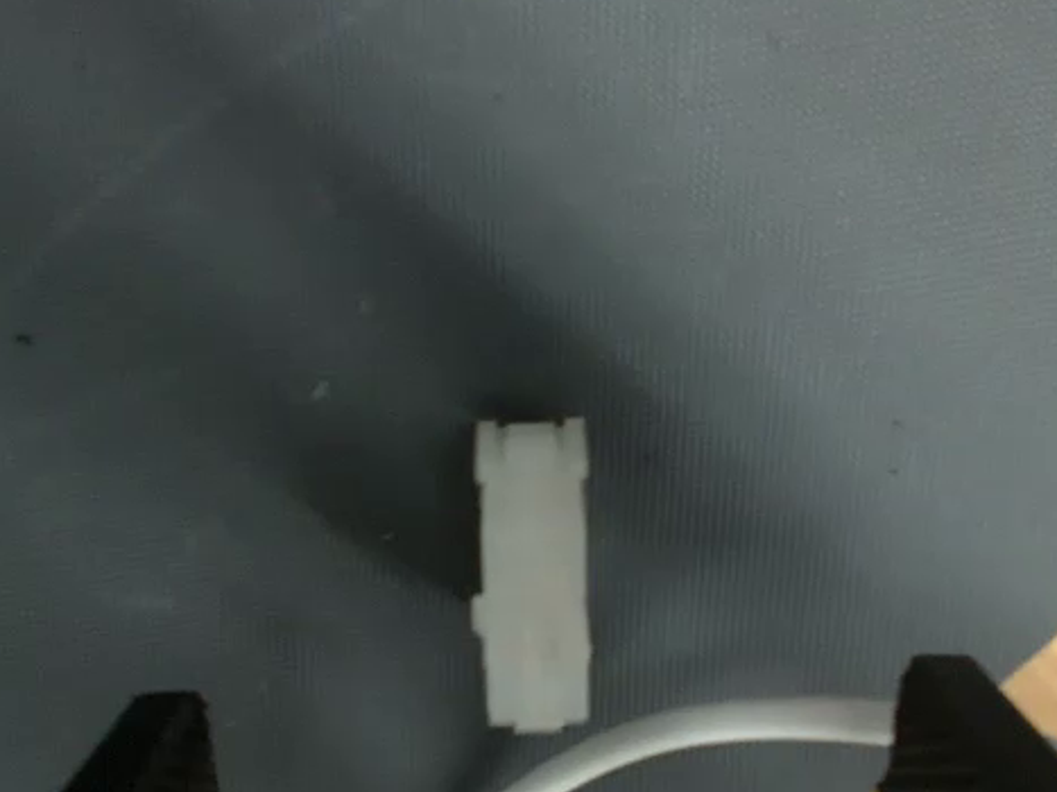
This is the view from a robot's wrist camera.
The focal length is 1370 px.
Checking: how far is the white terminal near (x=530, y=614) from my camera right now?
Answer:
5.5 inches
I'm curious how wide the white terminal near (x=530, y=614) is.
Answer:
0.4 inches
